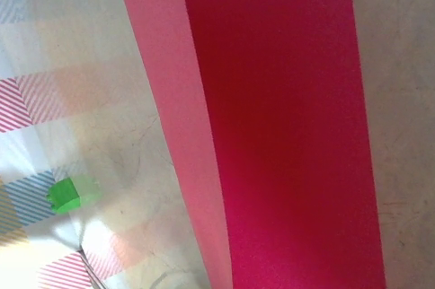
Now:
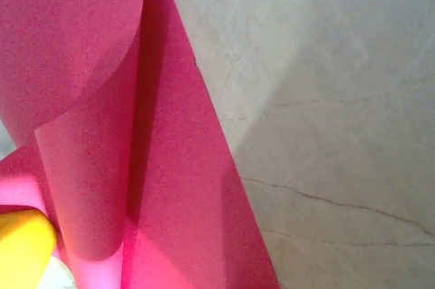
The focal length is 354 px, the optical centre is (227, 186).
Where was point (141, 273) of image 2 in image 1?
out of view
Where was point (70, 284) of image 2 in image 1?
out of view
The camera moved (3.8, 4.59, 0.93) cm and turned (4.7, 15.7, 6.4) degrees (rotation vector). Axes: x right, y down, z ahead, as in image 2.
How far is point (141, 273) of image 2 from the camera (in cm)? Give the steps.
Same point in image 1: out of view, so can't triangulate
Estimated depth ≈ 11.0 cm
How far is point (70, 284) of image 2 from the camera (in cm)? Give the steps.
Same point in image 1: out of view, so can't triangulate
Estimated depth ≈ 16.0 cm
